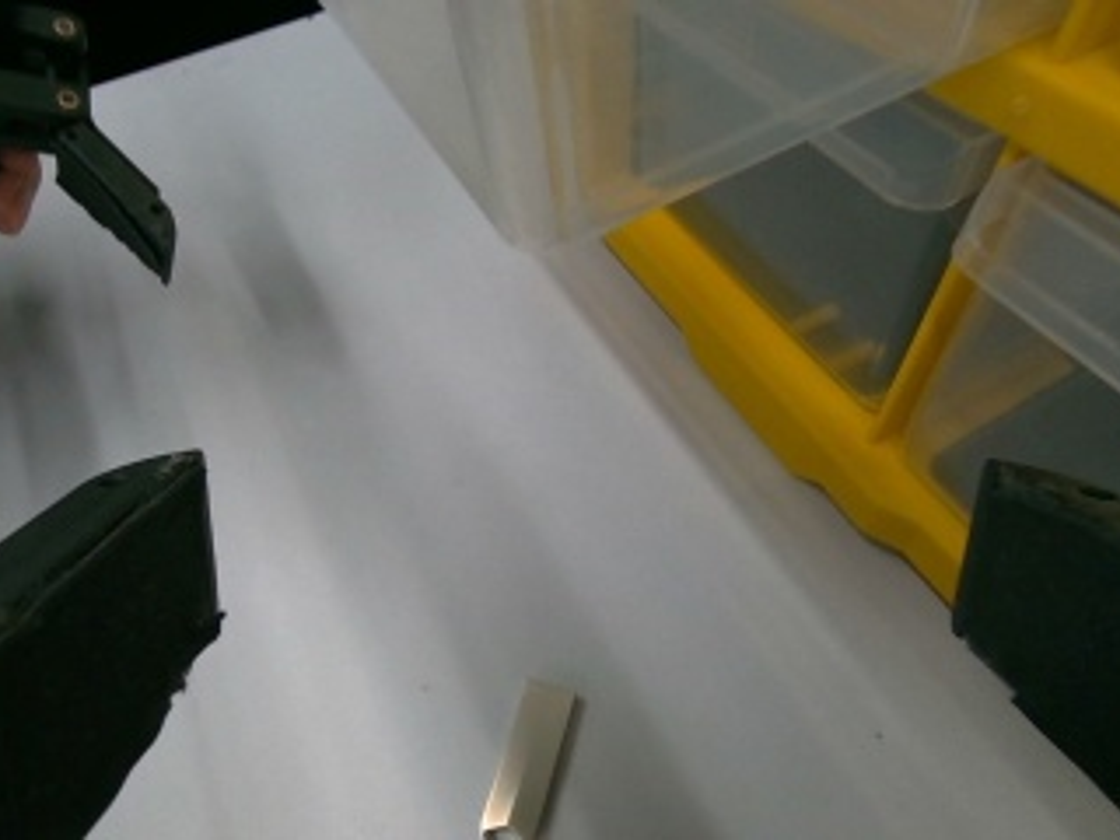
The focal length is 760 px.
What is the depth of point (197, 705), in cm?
19.2
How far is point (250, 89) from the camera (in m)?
0.369
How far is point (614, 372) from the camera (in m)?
0.240
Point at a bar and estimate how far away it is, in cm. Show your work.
Location: (530, 782)
Edge pixels: (504, 756), (563, 775)
Size in the image = √((563 - 504)² + (775 - 756)²) = 62 px
Physical size ≈ 1.4 cm
Distance = focal length × physical size / size in the image = 760 × 1.4 / 62 = 17.2 cm
